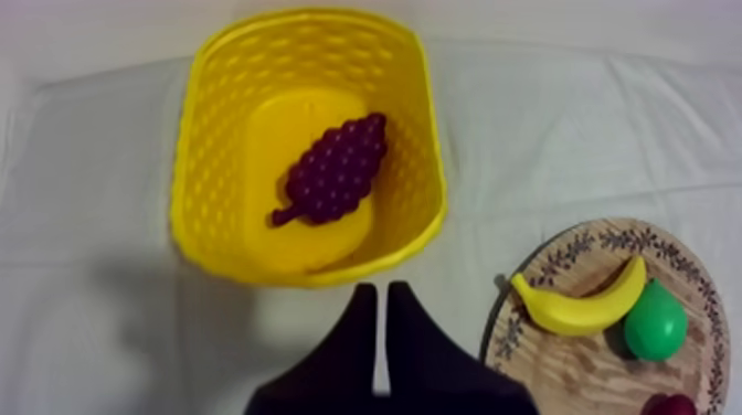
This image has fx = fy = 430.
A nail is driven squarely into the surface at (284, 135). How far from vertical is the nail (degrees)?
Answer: 1
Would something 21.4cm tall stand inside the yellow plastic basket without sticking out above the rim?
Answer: No.
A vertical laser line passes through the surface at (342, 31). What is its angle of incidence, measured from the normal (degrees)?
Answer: 86
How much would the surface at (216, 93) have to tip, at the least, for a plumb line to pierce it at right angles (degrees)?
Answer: 81
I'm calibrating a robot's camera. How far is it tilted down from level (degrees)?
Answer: 71
